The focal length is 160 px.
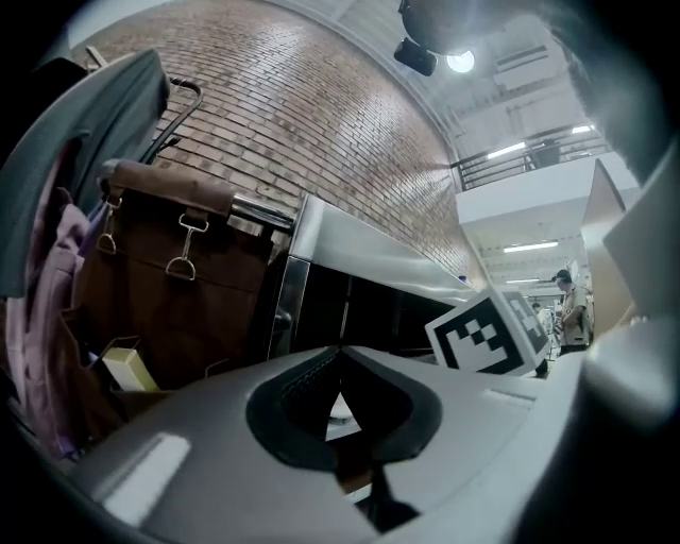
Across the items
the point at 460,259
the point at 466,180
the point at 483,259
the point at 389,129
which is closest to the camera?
the point at 389,129

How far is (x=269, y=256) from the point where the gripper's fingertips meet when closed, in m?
0.136

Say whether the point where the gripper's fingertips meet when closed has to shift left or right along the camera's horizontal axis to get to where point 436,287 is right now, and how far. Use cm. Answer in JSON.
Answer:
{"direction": "right", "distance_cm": 18.6}

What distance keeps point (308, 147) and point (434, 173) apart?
1.847 metres

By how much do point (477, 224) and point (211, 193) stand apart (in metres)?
3.141

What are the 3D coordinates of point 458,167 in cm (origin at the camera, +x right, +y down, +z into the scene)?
(234.0, -203.7, 241.9)

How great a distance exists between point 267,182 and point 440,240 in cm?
171.1

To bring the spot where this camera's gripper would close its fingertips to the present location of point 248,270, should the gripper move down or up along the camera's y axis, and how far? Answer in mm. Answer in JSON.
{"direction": "up", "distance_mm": 53}

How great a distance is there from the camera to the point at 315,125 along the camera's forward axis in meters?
0.725

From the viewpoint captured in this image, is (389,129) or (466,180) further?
(466,180)

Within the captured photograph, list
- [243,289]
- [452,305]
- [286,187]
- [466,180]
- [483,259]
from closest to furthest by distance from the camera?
1. [243,289]
2. [452,305]
3. [286,187]
4. [466,180]
5. [483,259]

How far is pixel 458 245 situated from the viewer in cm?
202.0

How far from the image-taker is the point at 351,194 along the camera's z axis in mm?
838

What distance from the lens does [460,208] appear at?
7.181 ft

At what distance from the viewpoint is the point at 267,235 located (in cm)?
18.0

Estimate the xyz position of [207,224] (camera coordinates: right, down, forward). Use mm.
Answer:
(-124, -42, 122)

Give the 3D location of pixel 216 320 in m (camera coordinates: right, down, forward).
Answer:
(-0.129, 0.053, 0.138)

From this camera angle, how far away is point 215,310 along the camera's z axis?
0.138m

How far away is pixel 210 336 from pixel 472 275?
3628 mm

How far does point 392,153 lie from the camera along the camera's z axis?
1.169 meters

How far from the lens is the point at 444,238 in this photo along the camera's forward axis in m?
1.664

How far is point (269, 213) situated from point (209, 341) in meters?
0.151

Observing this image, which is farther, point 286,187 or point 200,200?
point 286,187

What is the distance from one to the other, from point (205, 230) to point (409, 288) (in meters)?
0.274

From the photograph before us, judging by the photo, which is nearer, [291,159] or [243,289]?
[243,289]

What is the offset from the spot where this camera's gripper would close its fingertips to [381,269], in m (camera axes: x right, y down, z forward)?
(0.048, -0.054, 0.103)

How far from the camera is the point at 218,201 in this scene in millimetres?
124
